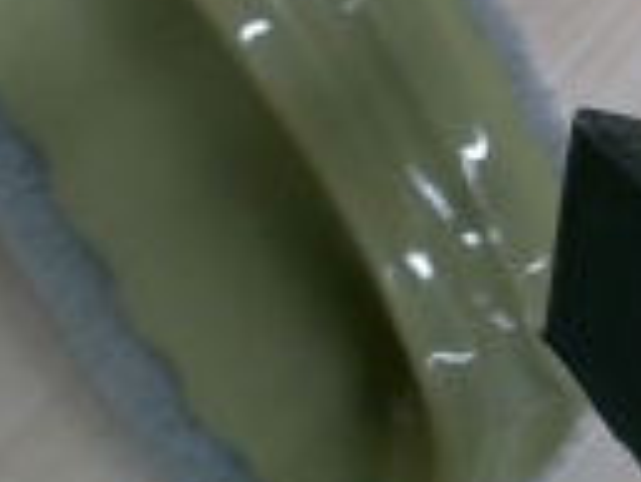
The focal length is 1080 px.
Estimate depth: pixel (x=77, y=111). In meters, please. approximately 0.113 m
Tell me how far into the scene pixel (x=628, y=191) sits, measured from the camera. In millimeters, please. approximately 92 mm
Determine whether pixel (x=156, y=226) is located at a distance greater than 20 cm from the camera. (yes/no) no
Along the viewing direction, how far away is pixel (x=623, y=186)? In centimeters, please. approximately 9.3 cm
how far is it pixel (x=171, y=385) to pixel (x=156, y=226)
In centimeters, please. approximately 3.4 cm
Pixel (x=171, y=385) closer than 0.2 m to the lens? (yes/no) yes
